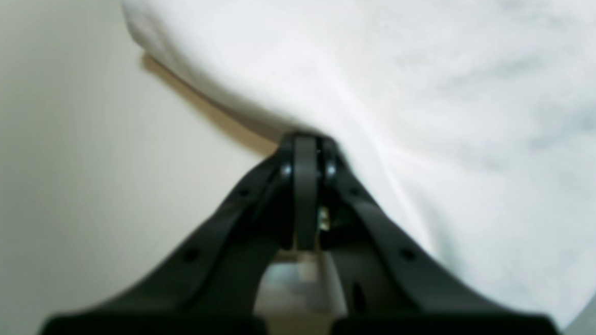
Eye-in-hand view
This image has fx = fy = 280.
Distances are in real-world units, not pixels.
Let me check the distance from the point at x=395, y=108 to the point at x=457, y=169. No need to be exact.
4 centimetres
For this image, determine the depth of the point at x=54, y=44. No need to be exact.
14 centimetres
Depth of the point at x=523, y=85 from the viewer? No need to be exact.
12 centimetres
Tell me the distance from the camera to the point at x=457, y=169. No need to be exact.
12 centimetres
Say the depth of the point at x=525, y=207. No need to be exact.
12 centimetres
